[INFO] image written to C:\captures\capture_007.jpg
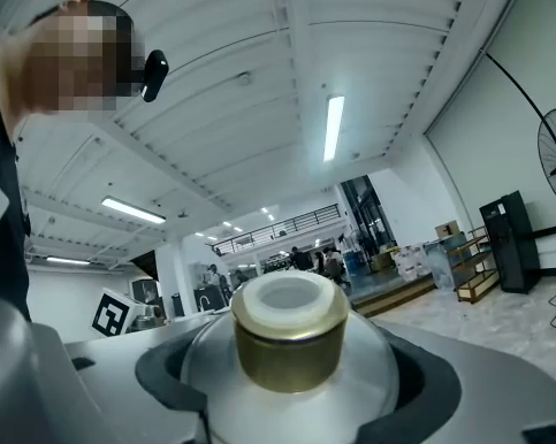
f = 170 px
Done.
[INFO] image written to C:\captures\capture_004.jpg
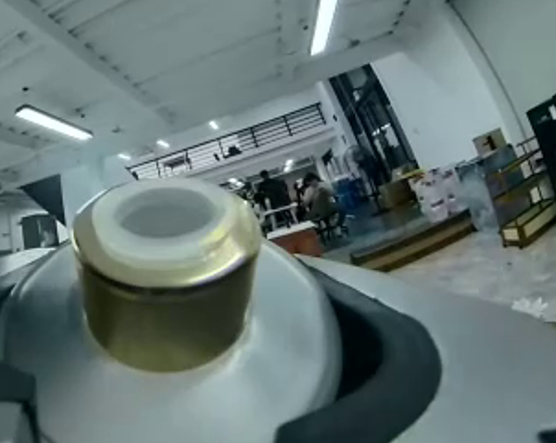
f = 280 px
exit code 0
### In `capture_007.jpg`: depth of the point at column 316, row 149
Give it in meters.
2.87 metres

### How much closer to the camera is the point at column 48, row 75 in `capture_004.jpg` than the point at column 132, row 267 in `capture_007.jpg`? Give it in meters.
3.45 metres

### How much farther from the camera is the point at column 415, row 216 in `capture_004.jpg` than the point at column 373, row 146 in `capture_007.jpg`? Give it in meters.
1.37 metres

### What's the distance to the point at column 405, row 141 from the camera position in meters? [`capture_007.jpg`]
2.72 metres

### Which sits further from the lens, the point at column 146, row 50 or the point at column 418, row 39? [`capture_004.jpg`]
the point at column 418, row 39

